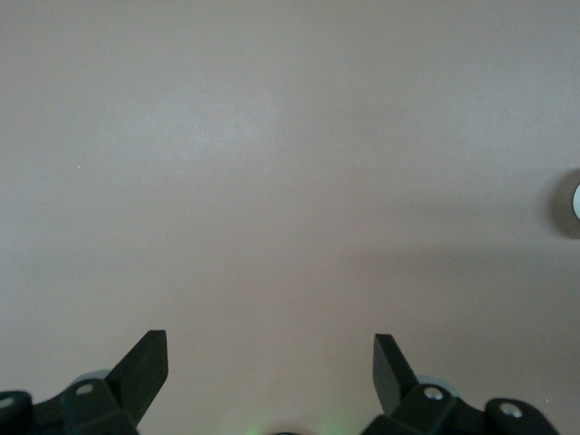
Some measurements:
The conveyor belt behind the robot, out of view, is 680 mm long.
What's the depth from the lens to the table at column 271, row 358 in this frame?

Approximately 66.3 cm

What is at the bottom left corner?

It is a black gripper finger with screws in it.

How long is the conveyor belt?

680 mm

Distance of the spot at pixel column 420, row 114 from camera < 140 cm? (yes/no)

Yes

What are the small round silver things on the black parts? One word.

Screws

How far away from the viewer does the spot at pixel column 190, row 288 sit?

Approximately 65.7 cm

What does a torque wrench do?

It tightens a bolt or nut to a chosen torque.

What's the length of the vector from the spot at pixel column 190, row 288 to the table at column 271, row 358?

Approximately 20.1 cm

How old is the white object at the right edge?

The photo can't show how old it is.

